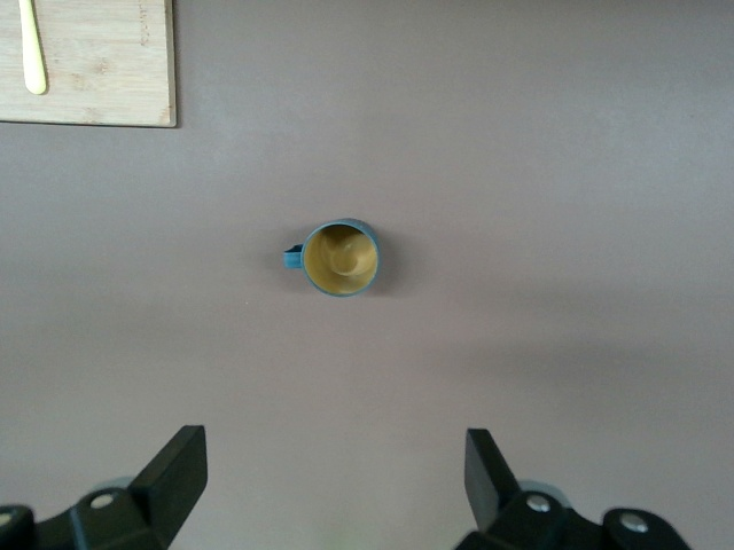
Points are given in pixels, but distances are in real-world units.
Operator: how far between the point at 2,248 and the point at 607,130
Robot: 785 millimeters
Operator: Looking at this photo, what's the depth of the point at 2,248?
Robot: 589 millimeters
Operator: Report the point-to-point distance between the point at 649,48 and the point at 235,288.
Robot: 569 millimeters
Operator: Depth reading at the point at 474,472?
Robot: 137 millimeters
